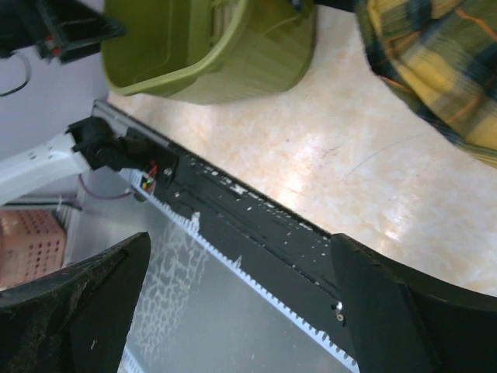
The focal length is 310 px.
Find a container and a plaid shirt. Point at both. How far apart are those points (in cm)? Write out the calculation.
Container: pixel (241, 47), depth ≈ 29.4 cm
Plaid shirt: pixel (432, 48), depth ≈ 29.2 cm
Difference in the image plane ≈ 18.6 cm
Depth difference = 29.4 − 29.2 = 0.2 cm
Distance = √(difference in the image plane² + depth difference²) = √(18.6² + 0.2²) = 18.6 cm
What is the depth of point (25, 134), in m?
0.738
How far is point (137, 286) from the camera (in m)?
0.112
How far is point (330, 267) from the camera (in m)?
0.124
